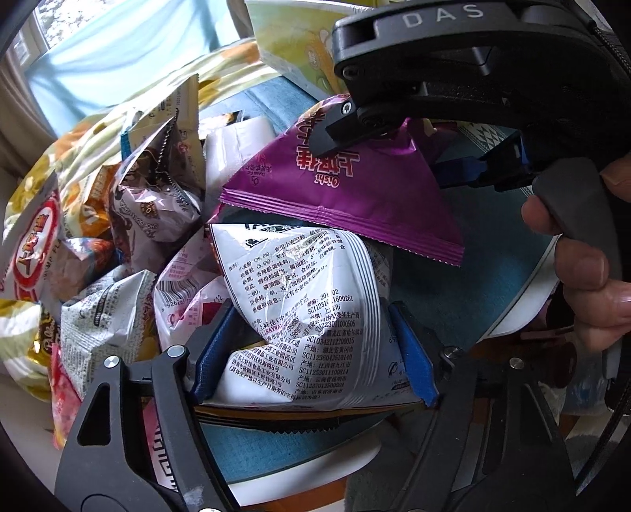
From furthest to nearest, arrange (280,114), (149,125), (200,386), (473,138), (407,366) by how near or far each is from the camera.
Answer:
(280,114)
(473,138)
(149,125)
(407,366)
(200,386)

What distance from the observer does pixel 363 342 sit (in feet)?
0.265

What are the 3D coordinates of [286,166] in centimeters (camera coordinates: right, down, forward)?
(-1.5, -3.9, 11.9)

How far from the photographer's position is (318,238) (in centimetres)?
9.6

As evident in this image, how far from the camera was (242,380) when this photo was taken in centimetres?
7.2

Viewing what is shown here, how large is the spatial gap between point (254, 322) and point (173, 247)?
3.46 inches

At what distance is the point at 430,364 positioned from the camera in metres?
0.066

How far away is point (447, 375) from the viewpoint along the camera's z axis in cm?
6.4

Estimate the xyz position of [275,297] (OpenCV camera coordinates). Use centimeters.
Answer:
(-1.6, 2.2, 9.2)

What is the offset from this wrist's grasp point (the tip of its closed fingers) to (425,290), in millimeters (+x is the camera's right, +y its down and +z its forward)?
(78, -1, 29)

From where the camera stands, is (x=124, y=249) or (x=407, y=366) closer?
(x=407, y=366)

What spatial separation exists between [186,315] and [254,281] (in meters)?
0.044

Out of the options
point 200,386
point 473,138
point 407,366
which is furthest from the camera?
point 473,138

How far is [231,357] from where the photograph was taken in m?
0.078

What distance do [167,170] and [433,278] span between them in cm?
21.0

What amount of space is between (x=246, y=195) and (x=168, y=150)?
9.0cm

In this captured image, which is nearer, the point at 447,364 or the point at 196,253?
the point at 447,364

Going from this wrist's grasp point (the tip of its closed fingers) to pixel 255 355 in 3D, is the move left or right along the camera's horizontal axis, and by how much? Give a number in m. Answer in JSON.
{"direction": "left", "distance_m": 0.021}

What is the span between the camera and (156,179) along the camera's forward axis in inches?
5.46

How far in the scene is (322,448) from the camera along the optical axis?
0.118 m

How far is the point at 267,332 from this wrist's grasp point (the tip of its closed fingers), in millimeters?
47

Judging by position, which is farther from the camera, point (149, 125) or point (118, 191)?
point (149, 125)

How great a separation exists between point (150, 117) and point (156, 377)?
8.49 inches

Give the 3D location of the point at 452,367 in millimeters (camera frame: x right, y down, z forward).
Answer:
(44, 41, 62)

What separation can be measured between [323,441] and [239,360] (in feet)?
0.347

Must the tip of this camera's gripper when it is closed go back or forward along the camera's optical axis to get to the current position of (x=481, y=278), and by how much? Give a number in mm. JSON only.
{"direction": "forward", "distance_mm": 28}

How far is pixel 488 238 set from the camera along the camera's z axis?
0.567 ft
